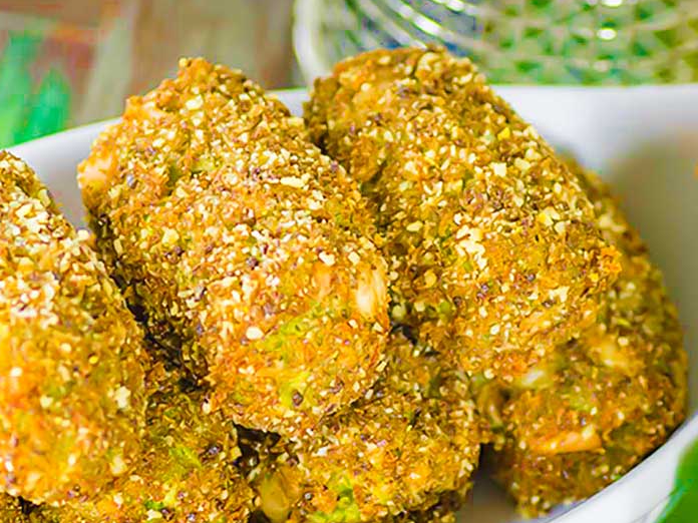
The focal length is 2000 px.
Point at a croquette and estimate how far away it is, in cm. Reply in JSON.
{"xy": [242, 247], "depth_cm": 37.6}
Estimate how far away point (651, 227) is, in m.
0.47
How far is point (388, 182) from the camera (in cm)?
40.6
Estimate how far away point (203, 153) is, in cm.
39.4
